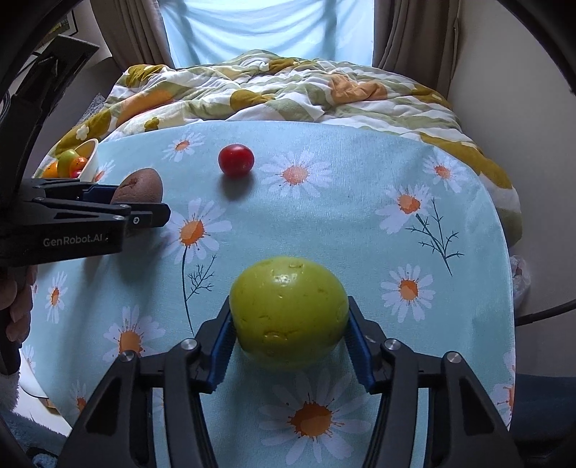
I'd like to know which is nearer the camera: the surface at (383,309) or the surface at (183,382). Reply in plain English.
Should be the surface at (183,382).
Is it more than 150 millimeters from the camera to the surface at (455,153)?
yep
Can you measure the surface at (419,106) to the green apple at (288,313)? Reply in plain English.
Approximately 821 millimeters.
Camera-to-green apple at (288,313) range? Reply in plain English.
That's 80 millimeters.
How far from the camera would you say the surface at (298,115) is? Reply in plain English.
It's about 480 millimeters away.
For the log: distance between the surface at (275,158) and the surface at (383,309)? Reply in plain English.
That's roughly 155 millimeters.
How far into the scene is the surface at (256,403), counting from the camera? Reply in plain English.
The camera is 103 millimeters from the surface at (256,403).
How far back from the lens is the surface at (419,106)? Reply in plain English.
547 millimeters from the camera.
